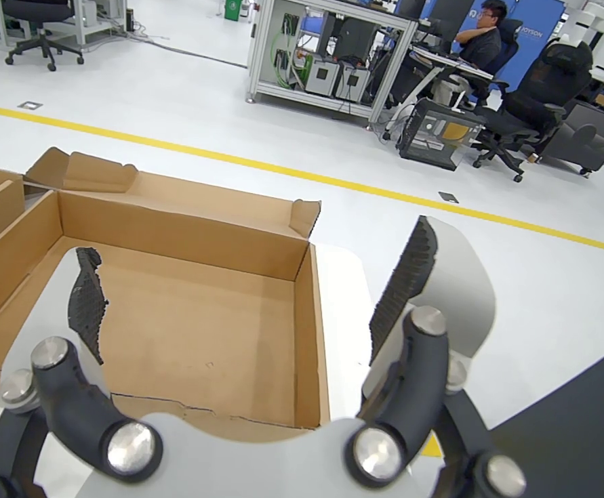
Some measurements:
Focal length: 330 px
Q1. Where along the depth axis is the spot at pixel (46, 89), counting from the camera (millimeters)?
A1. ~1988 mm.

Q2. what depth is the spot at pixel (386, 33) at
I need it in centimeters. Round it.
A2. ~265 cm.

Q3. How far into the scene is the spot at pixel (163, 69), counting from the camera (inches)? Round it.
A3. ~106 in.

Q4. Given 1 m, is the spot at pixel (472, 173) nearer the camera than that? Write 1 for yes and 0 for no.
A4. 0

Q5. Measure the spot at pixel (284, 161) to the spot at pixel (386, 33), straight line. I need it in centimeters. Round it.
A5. ~161 cm.

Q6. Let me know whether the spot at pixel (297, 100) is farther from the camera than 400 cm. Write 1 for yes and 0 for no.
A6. 0

